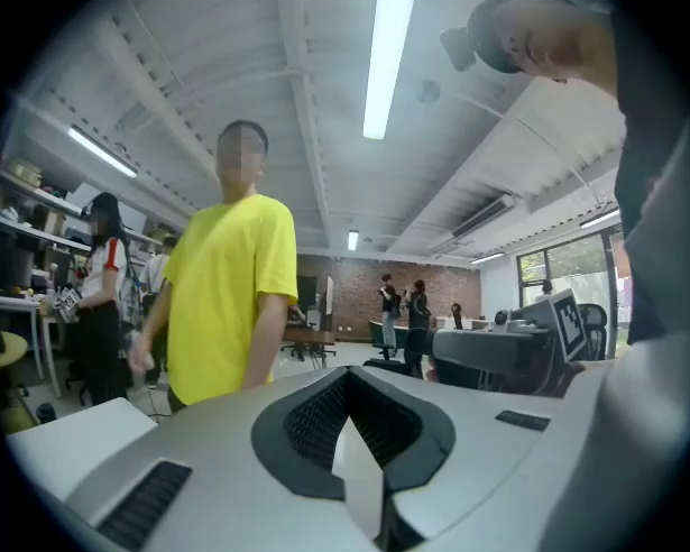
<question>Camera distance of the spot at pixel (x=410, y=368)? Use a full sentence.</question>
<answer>The spot at pixel (x=410, y=368) lies at roughly 1.29 m from the camera.</answer>
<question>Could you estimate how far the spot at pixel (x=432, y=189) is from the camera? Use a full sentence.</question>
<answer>The z-distance from the camera to the spot at pixel (x=432, y=189) is 2.24 m.</answer>
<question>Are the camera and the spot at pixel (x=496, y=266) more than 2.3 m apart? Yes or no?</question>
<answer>yes</answer>
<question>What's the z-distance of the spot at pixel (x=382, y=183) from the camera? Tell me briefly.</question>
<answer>The spot at pixel (x=382, y=183) sits 2.33 m from the camera.</answer>
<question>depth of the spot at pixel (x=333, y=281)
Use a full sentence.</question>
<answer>The camera's distance to the spot at pixel (x=333, y=281) comes out to 4.78 m.</answer>
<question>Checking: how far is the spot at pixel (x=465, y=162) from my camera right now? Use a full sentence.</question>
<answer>The camera sees the spot at pixel (x=465, y=162) at a depth of 1.46 m.</answer>
